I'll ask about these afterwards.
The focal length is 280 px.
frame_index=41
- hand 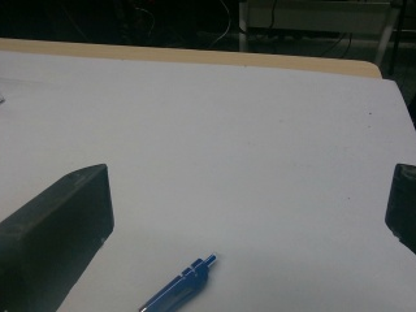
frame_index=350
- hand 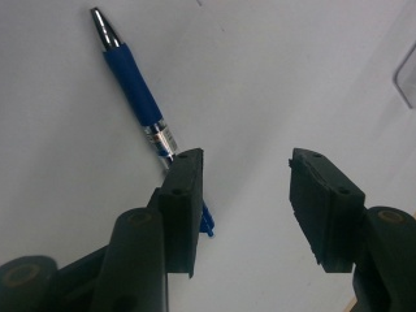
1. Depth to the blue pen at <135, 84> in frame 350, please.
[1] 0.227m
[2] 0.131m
[2]
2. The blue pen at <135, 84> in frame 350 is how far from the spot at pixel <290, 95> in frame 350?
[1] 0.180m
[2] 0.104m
[2]
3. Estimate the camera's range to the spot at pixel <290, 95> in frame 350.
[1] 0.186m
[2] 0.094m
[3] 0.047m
[1]
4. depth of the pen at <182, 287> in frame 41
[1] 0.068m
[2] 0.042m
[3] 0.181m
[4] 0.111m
[3]
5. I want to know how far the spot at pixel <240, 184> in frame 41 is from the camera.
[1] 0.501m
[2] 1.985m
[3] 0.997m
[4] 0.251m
[4]
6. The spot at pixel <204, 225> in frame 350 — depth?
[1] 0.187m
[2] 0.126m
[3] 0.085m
[1]
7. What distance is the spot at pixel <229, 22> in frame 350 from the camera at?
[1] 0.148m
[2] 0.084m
[1]
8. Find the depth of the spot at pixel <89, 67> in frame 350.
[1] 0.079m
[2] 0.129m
[2]
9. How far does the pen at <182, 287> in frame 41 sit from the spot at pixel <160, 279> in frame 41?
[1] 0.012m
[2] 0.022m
[2]
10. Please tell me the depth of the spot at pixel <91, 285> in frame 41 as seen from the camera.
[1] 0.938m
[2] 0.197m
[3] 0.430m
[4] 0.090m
[2]
